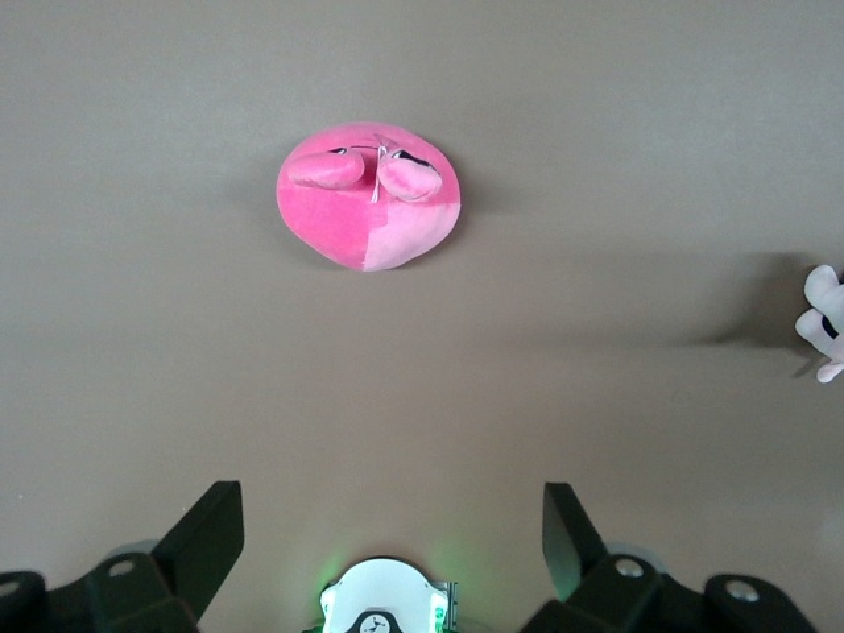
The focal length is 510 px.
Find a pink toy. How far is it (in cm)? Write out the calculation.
Location: (369, 218)
Edges: (297, 146), (440, 242)
Size in pixels = √((440 − 297)² + (242 − 146)²) = 172 px
True size ≈ 16.9 cm
Depth = focal length × true size / size in pixels = 510 × 16.9 / 172 = 50.1 cm
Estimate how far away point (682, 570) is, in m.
0.70
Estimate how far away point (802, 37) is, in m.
0.53
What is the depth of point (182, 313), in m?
0.64
